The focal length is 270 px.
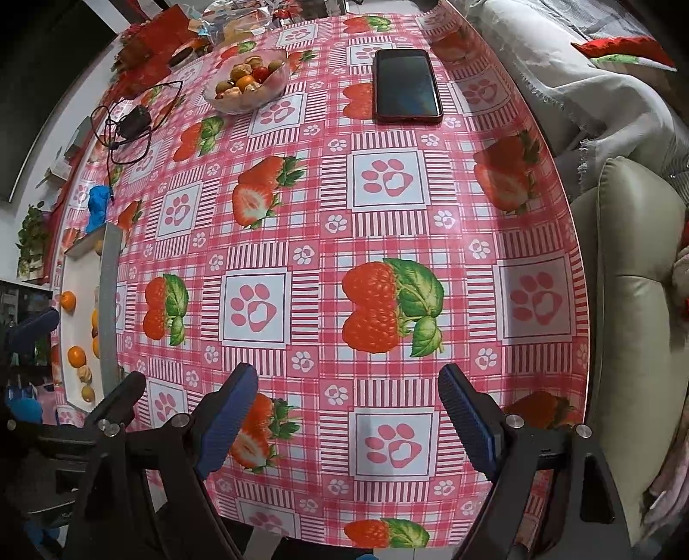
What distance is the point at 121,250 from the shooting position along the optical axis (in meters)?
0.286

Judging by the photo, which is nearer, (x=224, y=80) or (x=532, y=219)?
(x=532, y=219)

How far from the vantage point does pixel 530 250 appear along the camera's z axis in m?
0.187

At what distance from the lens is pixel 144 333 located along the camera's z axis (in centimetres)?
25.5

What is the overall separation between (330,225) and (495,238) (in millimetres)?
150

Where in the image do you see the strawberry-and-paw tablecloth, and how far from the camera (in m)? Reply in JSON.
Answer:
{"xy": [388, 241], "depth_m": 0.223}

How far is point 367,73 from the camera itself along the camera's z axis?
260mm

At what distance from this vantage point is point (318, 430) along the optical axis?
0.210m

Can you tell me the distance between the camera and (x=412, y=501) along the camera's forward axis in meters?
0.183

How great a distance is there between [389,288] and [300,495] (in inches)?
8.43

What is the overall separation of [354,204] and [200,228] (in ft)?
0.568

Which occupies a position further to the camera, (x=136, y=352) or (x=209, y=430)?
(x=136, y=352)

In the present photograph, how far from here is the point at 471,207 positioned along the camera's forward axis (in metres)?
0.214

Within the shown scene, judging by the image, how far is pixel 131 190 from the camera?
30.2 centimetres

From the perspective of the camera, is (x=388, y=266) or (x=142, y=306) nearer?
(x=388, y=266)

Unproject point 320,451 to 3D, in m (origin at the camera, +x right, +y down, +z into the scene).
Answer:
(-0.024, 0.139, 0.206)

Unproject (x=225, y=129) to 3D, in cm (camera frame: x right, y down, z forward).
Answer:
(-16.5, -22.2, 28.0)

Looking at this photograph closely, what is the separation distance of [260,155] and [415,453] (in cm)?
33.9
